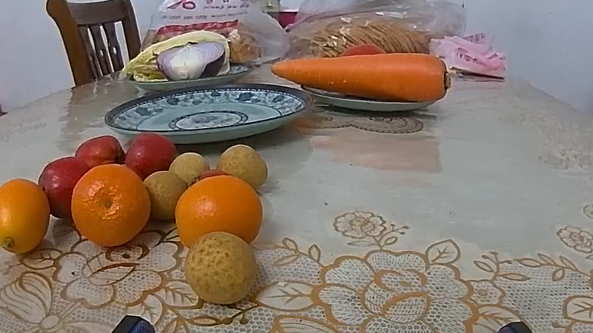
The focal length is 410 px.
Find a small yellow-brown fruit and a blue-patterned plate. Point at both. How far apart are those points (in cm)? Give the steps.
Small yellow-brown fruit: at (221, 266), depth ≈ 12.6 cm
Blue-patterned plate: at (199, 114), depth ≈ 34.7 cm
Offset across the image ≈ 13.1 cm
Depth offset = 34.7 − 12.6 = 22.1 cm
Straight-line distance = √(offset across the image² + depth offset²) = √(13.1² + 22.1²) = 25.7 cm
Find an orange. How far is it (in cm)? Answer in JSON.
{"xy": [111, 198], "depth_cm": 14.8}
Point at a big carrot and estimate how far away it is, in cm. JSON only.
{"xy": [391, 75], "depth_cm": 34.7}
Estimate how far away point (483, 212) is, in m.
0.206
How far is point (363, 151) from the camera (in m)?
0.282
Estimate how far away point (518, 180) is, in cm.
24.9
